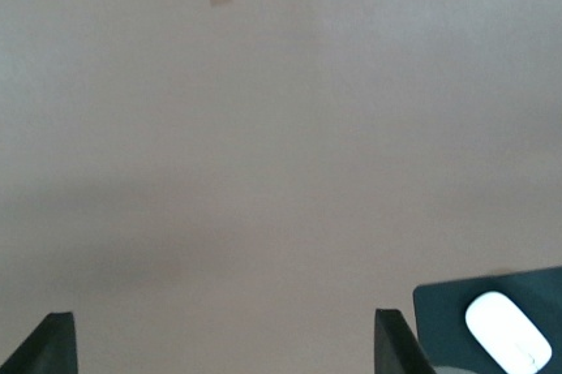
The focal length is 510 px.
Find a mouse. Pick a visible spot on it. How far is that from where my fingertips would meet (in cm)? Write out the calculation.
Where the fingertips would meet: at (227, 320), depth ≈ 16.4 cm
Mouse: at (497, 322), depth ≈ 55.4 cm
Ahead = object depth - fingertip depth = 55.4 - 16.4 = 39.0 cm
Right of the fingertips ≈ 27.3 cm
Down from the fingertips ≈ 15.1 cm
Distance = √(ahead² + right² + down²) = √(39.0² + 27.3² + 15.1²) = 49.9 cm
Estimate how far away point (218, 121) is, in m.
0.554
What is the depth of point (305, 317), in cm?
57.7
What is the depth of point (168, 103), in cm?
55.2
